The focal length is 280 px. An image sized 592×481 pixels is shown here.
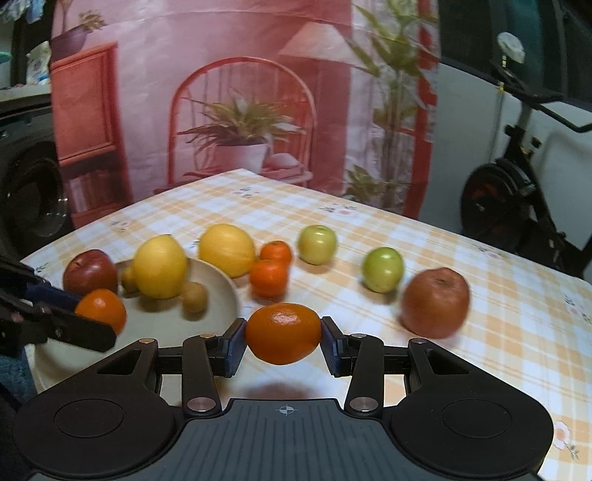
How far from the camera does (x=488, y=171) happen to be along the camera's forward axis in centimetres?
100.1

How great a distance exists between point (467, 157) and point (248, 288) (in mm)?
1534

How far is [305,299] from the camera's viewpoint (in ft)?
0.885

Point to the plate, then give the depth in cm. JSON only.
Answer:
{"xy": [220, 296], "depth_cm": 24.7}

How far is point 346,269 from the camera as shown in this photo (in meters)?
0.313

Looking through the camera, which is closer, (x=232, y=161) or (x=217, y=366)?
(x=217, y=366)

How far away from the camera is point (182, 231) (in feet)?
1.281

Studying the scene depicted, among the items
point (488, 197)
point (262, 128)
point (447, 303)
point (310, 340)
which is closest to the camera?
point (310, 340)

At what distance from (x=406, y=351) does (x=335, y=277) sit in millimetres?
212

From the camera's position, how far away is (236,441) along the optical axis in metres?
0.043

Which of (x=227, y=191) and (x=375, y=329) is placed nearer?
(x=375, y=329)

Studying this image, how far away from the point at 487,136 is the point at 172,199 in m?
1.627

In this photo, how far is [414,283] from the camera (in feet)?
0.712

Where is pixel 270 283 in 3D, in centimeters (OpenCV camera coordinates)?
(-1.2, 2.3, 25.6)

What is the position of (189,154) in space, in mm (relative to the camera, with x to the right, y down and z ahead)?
(-250, -280, 672)

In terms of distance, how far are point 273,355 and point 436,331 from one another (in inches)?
5.88

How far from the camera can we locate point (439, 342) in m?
0.212

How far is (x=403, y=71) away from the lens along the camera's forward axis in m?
0.695
